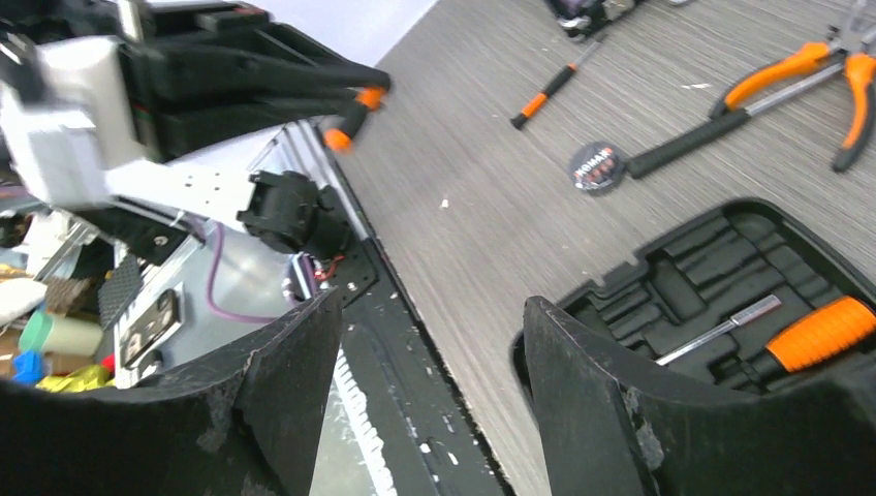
For the next grasp on the fat orange handle at (832, 330), shift left or shift right? Answer in JSON.
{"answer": "right"}
Find: distance between gripper tips and the knurled black grip at (643, 164). [cm] Answer in JSON.
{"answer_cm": 35.1}
How much distance separates the camera from the fat orange handle at (832, 330) in cm? Answer in JSON.
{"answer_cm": 29.6}
